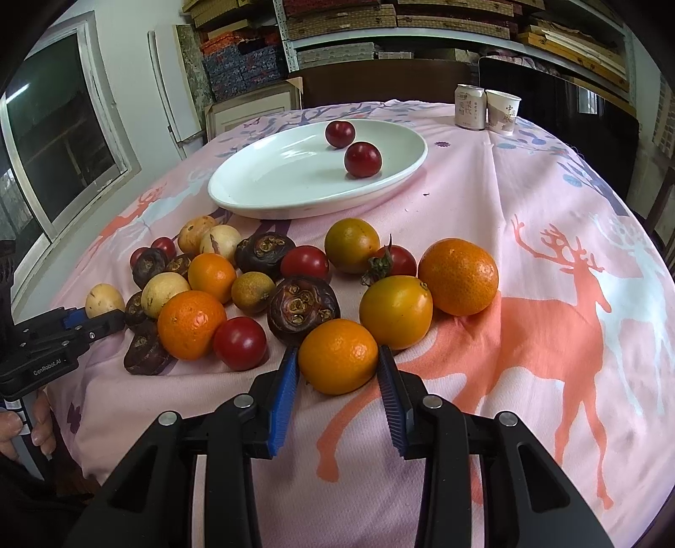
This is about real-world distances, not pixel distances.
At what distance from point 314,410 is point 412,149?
10.95 inches

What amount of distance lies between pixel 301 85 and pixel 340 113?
78.1 cm

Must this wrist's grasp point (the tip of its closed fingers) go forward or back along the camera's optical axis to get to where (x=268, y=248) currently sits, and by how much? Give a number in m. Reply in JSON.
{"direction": "forward", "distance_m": 0.051}

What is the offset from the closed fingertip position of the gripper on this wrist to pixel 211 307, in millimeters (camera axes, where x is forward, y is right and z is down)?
(8, -75, -25)

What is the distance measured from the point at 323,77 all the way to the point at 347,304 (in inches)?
52.35

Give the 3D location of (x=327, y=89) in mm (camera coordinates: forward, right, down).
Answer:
(1012, -58, -978)

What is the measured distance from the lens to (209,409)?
11.8 cm

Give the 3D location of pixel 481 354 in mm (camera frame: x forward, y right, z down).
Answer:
(120, 75, 36)

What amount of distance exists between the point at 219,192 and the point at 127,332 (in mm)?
177

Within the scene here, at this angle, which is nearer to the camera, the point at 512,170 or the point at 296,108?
the point at 512,170

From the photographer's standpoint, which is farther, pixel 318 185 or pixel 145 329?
pixel 318 185

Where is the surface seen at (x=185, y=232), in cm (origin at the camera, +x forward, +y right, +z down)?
(20.8, -14.3, -5.1)

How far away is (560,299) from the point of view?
0.421ft

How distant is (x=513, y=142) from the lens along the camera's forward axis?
0.322 meters

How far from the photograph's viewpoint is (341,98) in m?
1.030

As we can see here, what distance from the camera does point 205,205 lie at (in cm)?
29.6

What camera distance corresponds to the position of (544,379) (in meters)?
0.100

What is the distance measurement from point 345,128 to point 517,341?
0.316 meters

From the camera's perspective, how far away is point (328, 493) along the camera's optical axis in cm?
8.4

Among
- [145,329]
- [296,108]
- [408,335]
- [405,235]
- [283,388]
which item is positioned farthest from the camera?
[296,108]

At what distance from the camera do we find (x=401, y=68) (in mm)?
849

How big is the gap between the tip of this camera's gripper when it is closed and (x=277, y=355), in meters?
0.037

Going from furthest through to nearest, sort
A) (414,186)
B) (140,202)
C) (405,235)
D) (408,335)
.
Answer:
(140,202), (414,186), (405,235), (408,335)

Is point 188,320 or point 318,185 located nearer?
point 188,320

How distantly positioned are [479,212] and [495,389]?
6.19 inches

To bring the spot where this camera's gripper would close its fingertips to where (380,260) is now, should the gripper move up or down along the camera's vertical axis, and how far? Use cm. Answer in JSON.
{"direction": "up", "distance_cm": 5.1}

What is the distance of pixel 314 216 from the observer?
0.690ft
